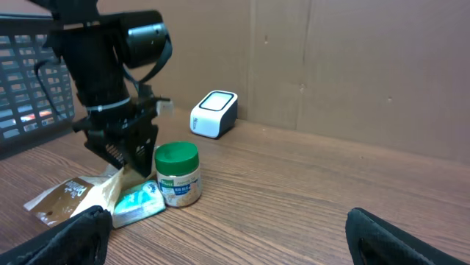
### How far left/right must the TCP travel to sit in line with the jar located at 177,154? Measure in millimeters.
Something like 85 mm left.

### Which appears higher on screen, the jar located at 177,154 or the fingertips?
In the image, the jar located at 177,154 appears higher than the fingertips.

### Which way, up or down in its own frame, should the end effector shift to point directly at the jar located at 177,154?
Move down.

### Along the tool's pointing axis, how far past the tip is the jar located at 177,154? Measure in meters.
0.237 m ahead.

